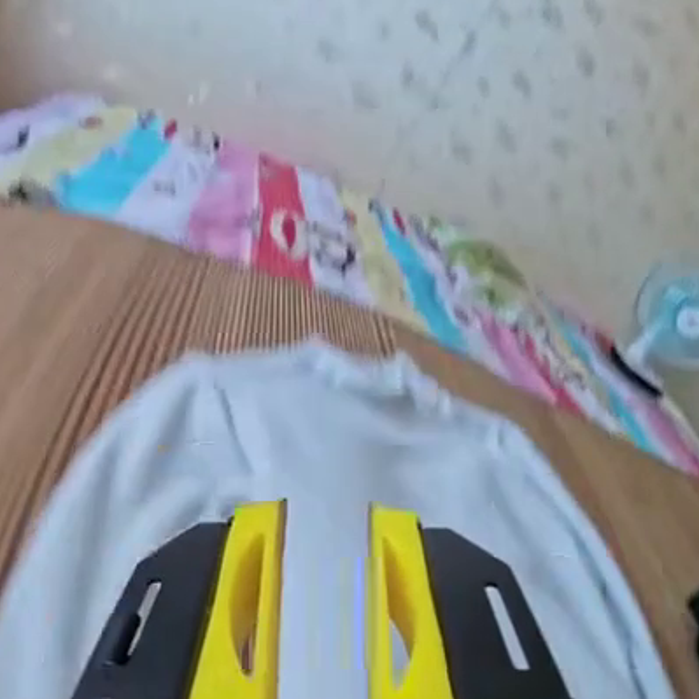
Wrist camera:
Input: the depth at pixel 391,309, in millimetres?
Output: I'd estimate 944 millimetres.
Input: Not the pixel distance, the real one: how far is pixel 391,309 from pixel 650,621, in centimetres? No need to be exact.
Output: ~69 centimetres
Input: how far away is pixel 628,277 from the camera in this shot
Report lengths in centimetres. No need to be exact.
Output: 174 centimetres or so.
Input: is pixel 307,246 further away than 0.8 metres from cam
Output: yes
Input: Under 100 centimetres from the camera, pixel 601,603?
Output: yes
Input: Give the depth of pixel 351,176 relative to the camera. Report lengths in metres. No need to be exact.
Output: The camera is 1.52 metres from pixel 351,176.
